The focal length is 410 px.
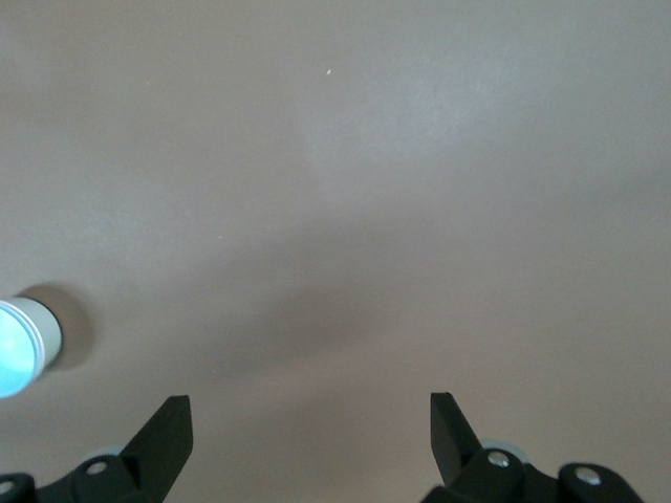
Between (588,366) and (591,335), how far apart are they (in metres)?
0.04

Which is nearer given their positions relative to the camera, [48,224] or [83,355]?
[48,224]

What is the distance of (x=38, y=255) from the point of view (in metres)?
0.51

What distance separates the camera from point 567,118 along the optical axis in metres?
0.43

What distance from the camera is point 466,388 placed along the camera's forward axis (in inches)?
19.80

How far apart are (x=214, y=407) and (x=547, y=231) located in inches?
18.45

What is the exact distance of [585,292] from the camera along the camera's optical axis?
46.9cm

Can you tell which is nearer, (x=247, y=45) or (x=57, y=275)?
(x=247, y=45)

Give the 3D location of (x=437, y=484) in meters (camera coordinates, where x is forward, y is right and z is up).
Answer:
(0.523, 0.129, -0.301)

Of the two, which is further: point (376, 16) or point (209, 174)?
point (209, 174)

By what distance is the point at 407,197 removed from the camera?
46.2 centimetres

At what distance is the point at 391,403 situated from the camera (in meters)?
0.51

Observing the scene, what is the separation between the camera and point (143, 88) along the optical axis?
0.46 metres

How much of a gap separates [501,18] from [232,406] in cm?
55.7

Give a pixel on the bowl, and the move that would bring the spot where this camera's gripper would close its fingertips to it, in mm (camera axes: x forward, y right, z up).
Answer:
[23,346], offset (317, -366, -52)

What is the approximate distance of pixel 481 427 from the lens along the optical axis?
50.9 centimetres

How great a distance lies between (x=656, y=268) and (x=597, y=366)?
0.433ft

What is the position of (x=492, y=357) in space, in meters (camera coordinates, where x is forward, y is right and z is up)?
(0.494, 0.188, -0.128)
